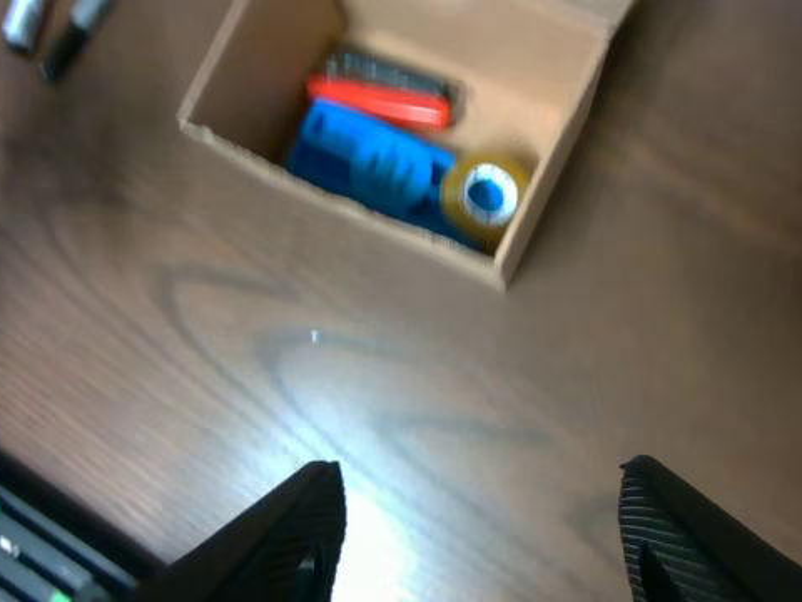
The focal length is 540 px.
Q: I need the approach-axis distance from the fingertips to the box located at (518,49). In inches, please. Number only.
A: 11.0
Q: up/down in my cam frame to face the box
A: up
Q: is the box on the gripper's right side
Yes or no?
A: yes
